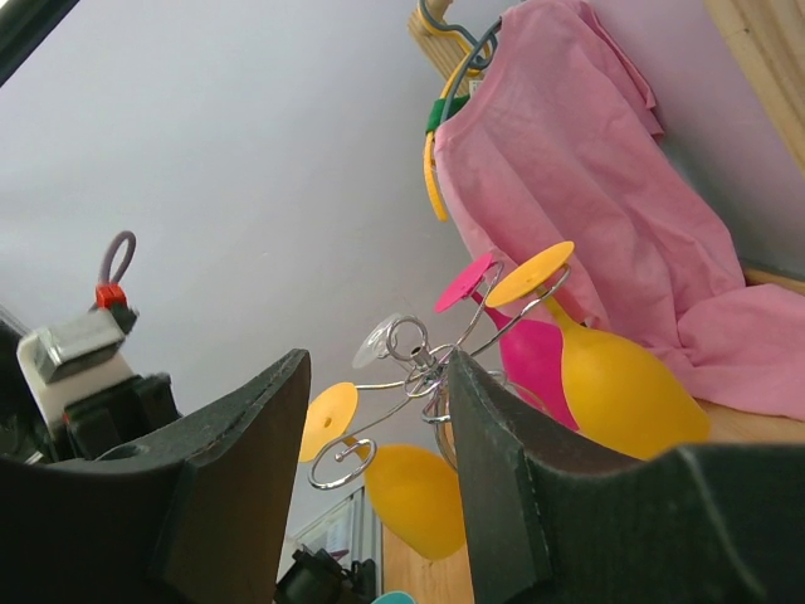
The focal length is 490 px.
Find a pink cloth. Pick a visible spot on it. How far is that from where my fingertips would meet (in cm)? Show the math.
Where the fingertips would meet: at (377, 363), depth ≈ 14.9 cm
Pink cloth: at (549, 157), depth ≈ 60.3 cm
Forward = object depth - fingertip depth = 60.3 - 14.9 = 45.4 cm
Right of the fingertips ≈ 19.2 cm
Down from the fingertips ≈ -19.4 cm
Distance = √(forward² + right² + down²) = √(45.4² + 19.2² + (-19.4)²) = 53.0 cm
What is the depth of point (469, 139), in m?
0.551
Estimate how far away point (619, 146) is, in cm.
65.6
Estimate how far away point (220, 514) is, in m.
0.076
